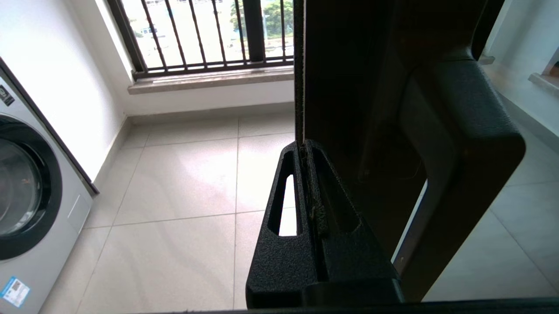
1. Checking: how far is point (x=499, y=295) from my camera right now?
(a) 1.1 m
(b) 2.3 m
(a) 1.1 m
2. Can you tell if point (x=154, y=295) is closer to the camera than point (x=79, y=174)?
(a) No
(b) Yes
(b) Yes
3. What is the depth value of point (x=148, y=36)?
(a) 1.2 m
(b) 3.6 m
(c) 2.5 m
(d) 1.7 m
(d) 1.7 m
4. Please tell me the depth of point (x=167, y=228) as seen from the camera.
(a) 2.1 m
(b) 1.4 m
(b) 1.4 m
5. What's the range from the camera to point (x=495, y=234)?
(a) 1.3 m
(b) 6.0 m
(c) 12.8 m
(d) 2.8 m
(a) 1.3 m
